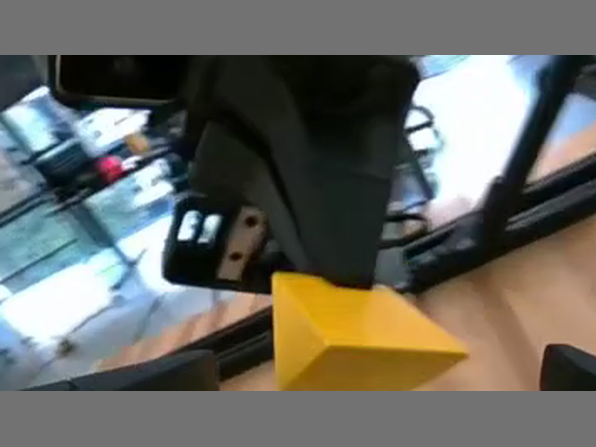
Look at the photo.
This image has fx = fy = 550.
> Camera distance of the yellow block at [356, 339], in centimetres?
10.2
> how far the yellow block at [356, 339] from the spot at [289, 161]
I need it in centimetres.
6.3
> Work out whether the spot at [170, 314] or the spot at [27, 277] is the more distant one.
spot at [27, 277]
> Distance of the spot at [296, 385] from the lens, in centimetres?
10.8
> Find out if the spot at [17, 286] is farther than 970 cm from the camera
No
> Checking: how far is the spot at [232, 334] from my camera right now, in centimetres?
57.2
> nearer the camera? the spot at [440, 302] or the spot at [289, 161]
spot at [289, 161]
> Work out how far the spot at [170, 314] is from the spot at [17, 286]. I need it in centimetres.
208.9
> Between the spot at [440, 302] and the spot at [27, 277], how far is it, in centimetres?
478.6
